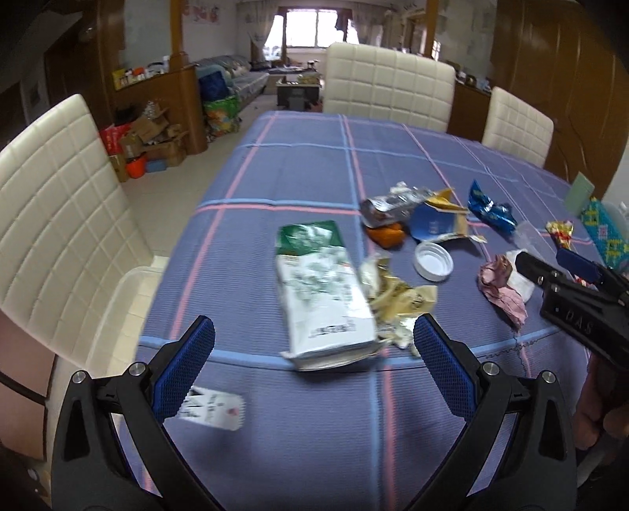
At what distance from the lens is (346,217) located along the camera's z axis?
259 millimetres

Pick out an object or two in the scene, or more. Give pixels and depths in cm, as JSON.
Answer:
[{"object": "blue-and-tan torn box", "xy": [436, 226], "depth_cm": 24.4}, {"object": "crumpled gold foil", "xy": [397, 303], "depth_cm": 16.3}, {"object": "checked tablecloth", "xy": [299, 165], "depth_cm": 33.0}, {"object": "silver wrapper", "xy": [393, 204], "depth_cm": 21.1}, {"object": "small white scrap", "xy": [212, 409], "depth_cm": 12.6}, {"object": "white lid", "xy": [433, 261], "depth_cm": 21.6}]

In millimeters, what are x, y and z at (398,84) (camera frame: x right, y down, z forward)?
(247, -488, 550)

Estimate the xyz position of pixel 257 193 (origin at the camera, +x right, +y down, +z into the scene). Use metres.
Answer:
(-0.067, -0.070, 0.280)

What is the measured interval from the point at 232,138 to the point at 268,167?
2340 mm

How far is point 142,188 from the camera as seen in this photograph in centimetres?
163.7

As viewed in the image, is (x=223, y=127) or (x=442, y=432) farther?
(x=223, y=127)

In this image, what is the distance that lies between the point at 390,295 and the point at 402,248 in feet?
0.28

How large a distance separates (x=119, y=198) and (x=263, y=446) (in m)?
0.57

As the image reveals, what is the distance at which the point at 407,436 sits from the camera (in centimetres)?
11.8

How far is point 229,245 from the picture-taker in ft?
0.73

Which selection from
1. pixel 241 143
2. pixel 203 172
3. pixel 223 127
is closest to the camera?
pixel 241 143

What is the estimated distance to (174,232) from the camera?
51.83 inches

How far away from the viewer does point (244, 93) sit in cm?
284.0

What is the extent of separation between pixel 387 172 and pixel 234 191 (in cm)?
21.7

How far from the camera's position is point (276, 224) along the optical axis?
0.25 metres

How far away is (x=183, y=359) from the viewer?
7.5 centimetres

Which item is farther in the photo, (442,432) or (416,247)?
(416,247)
